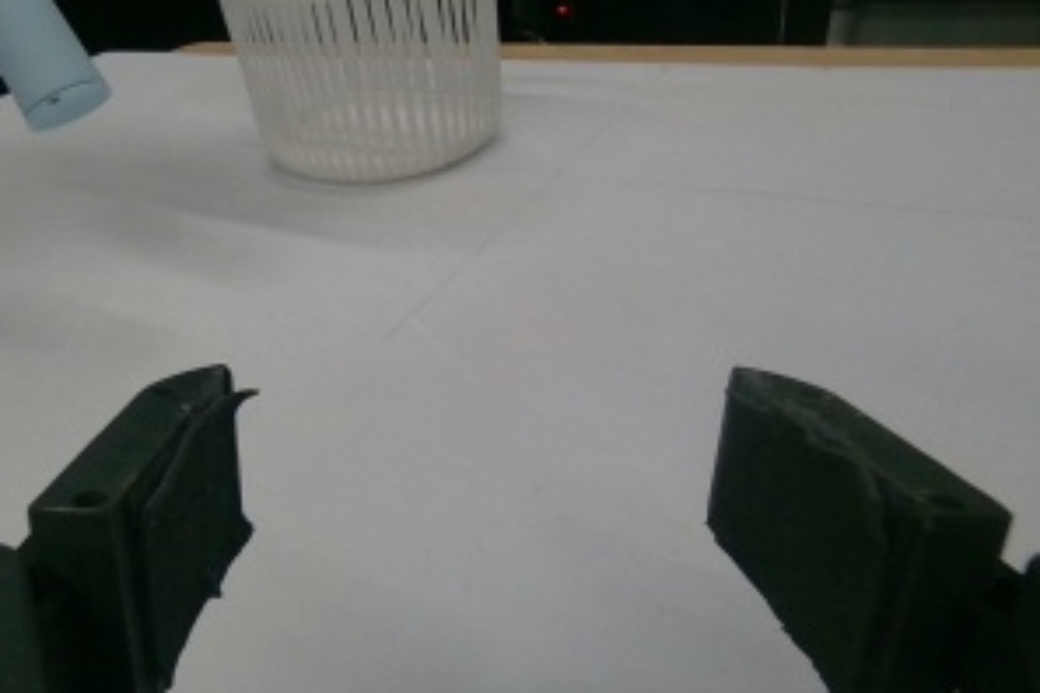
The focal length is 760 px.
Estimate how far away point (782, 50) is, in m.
0.44
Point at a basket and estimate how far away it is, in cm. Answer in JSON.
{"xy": [369, 54], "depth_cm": 31.3}
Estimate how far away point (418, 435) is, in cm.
21.5
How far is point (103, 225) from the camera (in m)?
0.37
